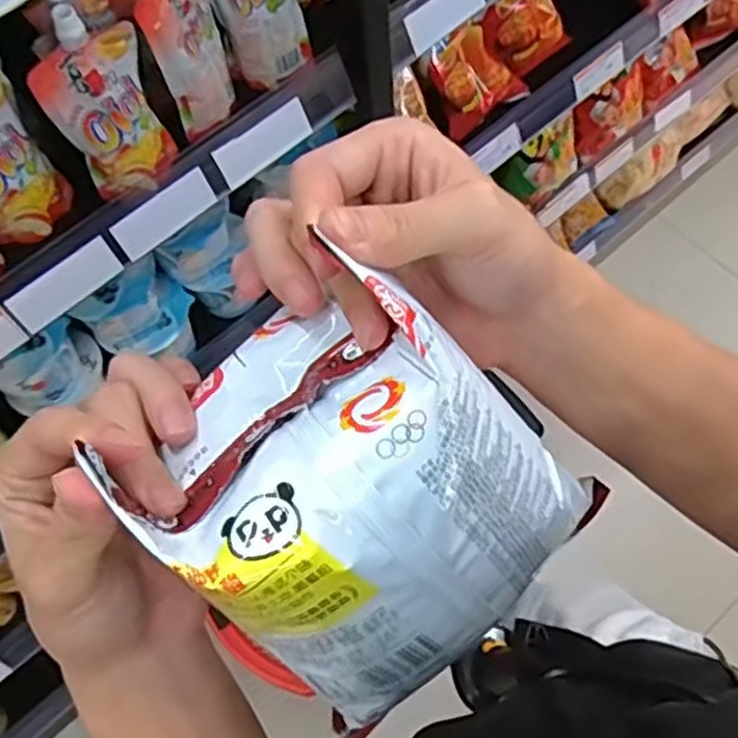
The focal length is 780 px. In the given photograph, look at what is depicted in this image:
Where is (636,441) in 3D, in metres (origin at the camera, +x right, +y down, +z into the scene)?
(0.118, 0.032, 0.338)

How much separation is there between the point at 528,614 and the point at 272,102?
0.533 metres

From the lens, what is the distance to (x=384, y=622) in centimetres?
26.6

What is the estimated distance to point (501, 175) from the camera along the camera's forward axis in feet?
3.831

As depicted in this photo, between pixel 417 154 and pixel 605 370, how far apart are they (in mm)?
119

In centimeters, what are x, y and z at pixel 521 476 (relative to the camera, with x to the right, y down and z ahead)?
(5.8, 4.1, 29.1)

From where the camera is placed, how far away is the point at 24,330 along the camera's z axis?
65.3cm

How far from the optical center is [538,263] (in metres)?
0.287

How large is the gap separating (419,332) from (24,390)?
0.614m

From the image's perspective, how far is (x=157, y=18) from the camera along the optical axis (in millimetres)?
589

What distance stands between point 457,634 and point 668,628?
1.258 feet

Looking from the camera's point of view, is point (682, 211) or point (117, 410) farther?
point (682, 211)

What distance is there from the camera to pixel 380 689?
1.019 ft

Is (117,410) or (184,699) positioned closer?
(117,410)

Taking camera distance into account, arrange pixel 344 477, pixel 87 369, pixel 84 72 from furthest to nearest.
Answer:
1. pixel 87 369
2. pixel 84 72
3. pixel 344 477

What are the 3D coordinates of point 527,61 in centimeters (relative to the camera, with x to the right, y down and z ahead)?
(20.8, -40.0, 102.3)

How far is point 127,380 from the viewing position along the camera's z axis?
0.917 ft

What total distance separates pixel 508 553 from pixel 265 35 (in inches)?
20.76

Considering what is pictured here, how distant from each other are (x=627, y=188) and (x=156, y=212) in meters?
1.110

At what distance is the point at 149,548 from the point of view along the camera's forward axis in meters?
0.230

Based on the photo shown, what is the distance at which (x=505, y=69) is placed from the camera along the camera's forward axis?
38.95 inches

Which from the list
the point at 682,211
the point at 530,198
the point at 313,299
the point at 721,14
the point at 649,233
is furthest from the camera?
the point at 682,211

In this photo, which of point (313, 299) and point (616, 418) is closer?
point (313, 299)
